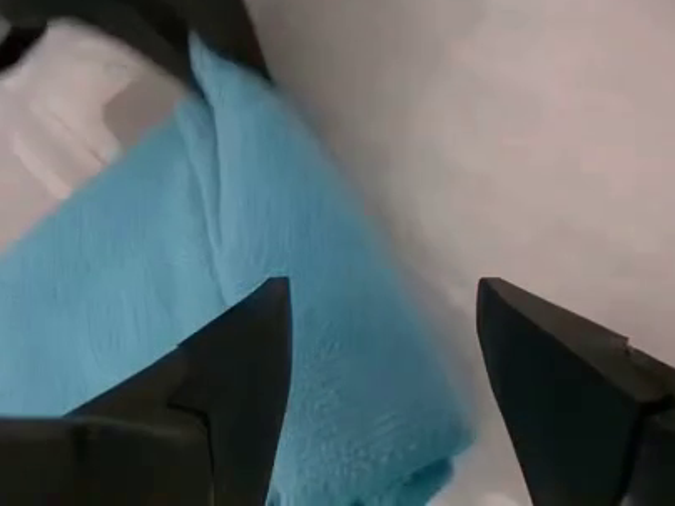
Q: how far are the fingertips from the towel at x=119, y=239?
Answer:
149 millimetres.
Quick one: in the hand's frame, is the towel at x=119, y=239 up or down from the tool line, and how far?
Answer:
Down: 31 millimetres.
